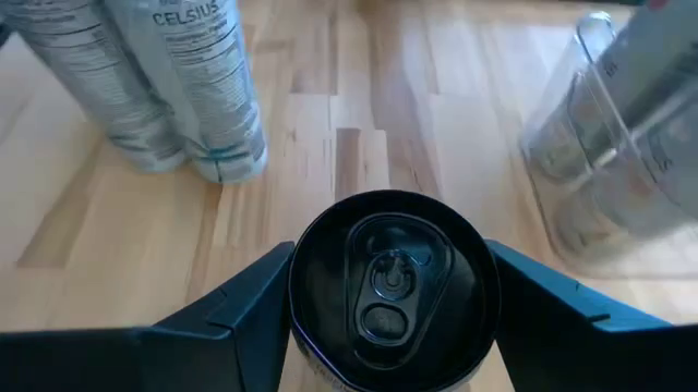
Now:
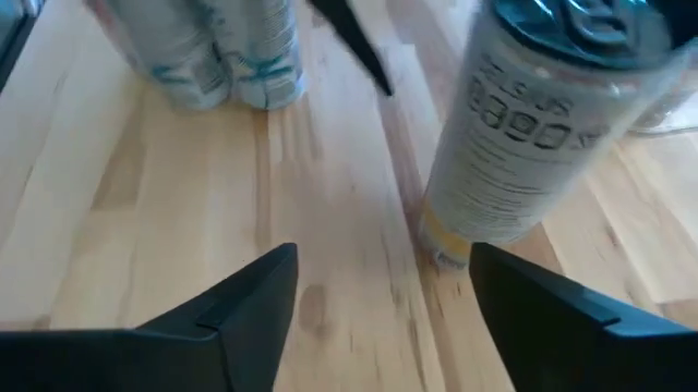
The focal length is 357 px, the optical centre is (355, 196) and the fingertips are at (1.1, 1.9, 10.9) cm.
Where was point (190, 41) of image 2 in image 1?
[145, 118]
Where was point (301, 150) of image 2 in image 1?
[247, 233]
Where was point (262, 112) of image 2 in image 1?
[216, 185]
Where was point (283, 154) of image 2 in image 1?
[227, 235]
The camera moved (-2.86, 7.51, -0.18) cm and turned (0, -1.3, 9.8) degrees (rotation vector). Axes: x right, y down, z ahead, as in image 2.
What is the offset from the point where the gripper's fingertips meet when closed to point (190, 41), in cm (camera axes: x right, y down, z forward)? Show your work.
Same point in image 1: (145, 118)
Lens distortion: small
With the camera's turn undone = (145, 118) rotated by (0, 1.3, -9.8) degrees = (146, 155)
Disparity in y = 155 - 41 = 114 px
Pixels from centre = 155 - 196 = -41 px
Depth = (focal length * move down - pixels from centre * move ahead) / disparity = (357 * 7.51 - (-41) * (-0.18)) / 114 = (2681.07 - 7.38) / 114 = 2673.69 / 114 = 23.5 cm
Right of the camera ≈ -11.0 cm
Down from the camera ≈ -10.3 cm
From the fingertips = (right, down, depth) - fingertips = (-11.0, -10.3, 23.5) - (1.1, 1.9, 10.9) = (-12.1, -12.2, 12.6) cm
Between the fingers? no
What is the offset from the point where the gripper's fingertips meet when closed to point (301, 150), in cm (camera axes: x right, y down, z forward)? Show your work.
Same point in image 1: (247, 233)
Lens distortion: small
With the camera's turn undone = (247, 233) rotated by (0, 1.3, -9.8) degrees = (264, 250)
Disparity in y = 250 - 150 = 100 px
Pixels from centre = 250 - 196 = 54 px
Depth = (focal length * move down - pixels from centre * move ahead) / disparity = (357 * 7.51 - 54 * (-0.18)) / 100 = (2681.07 - (-9.72)) / 100 = 2690.79 / 100 = 26.9 cm
Right of the camera = (x - centre x) * depth / focal length = (301 - 355) * 26.9 / 357 = -4.1 cm
Down from the camera = (y - centre y) * depth / focal length = (150 - 196) * 26.9 / 357 = -3.5 cm
From the fingertips = (right, down, depth) - fingertips = (-4.1, -3.5, 26.9) - (1.1, 1.9, 10.9) = (-5.2, -5.4, 16.0) cm
Between the fingers? no
